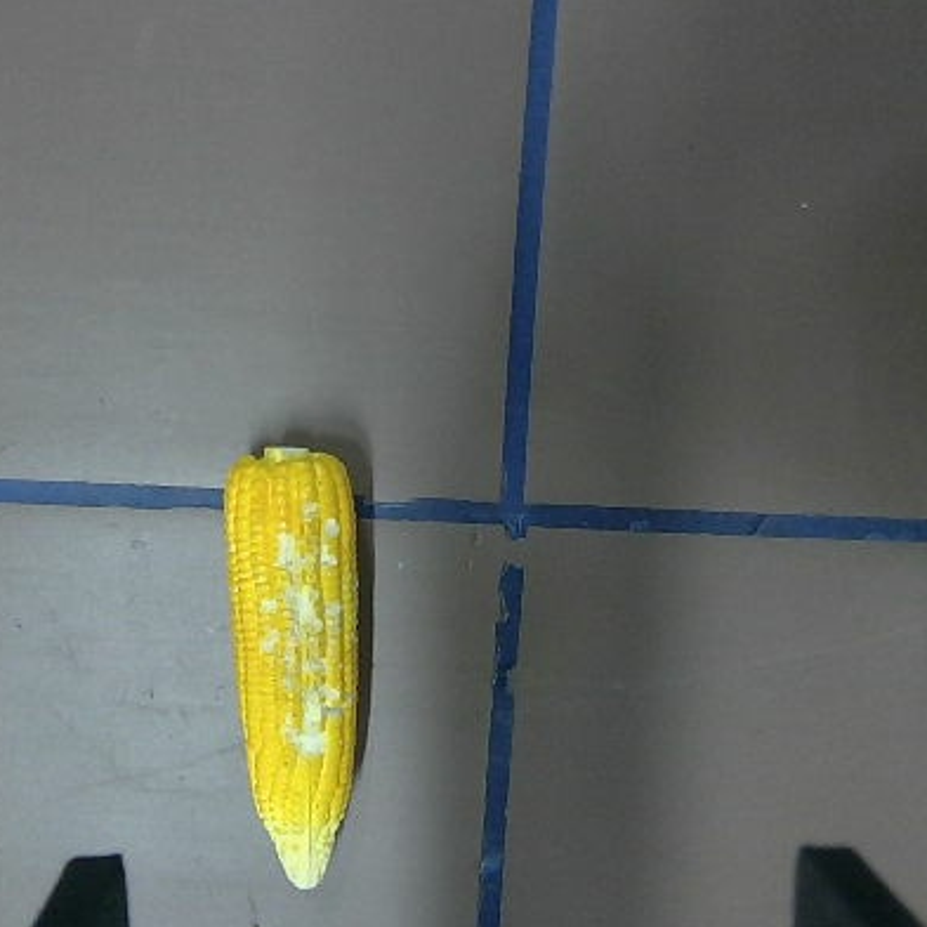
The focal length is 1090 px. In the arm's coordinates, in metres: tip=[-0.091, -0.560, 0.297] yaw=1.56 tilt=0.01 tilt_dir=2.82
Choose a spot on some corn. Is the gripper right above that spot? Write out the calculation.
Corn: pixel (291, 510)
Where the gripper would land: (399, 550)
Offset right in the picture ~ -0.042 m
Offset up in the picture ~ 0.025 m
Picture right, in the arm's axes = (cos(yaw), sin(yaw)) = (cos(1.56), sin(1.56)) = (0.011, 1.000)
Picture up, in the arm's axes = (-sin(yaw), cos(yaw)) = (-1.000, 0.011)
Move = offset right * picture right + offset up * picture up = -0.042 * (0.011, 1.000) + 0.025 * (-1.000, 0.011) = (-0.025, -0.042) m
Target = tip + move = (-0.091, -0.560) + (-0.025, -0.042) = (-0.116, -0.602) m
Distance to move = sqrt((-0.025)**2 + (-0.042)**2) = 0.049 m
Lined up (within 0.02 m)? 0.049 >= 0.02, so no
